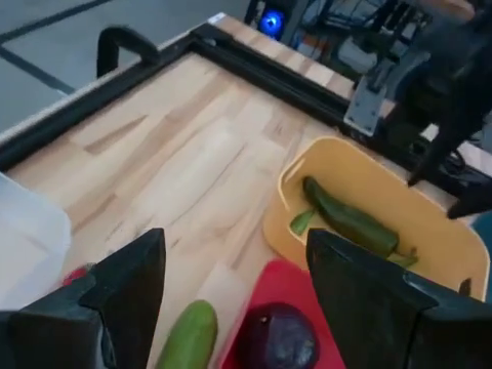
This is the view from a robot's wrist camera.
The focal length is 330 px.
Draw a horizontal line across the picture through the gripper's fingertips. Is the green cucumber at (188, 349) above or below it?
below
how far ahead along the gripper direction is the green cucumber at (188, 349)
89 millimeters
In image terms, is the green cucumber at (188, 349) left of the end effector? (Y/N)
Y
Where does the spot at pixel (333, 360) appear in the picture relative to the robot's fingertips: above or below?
below
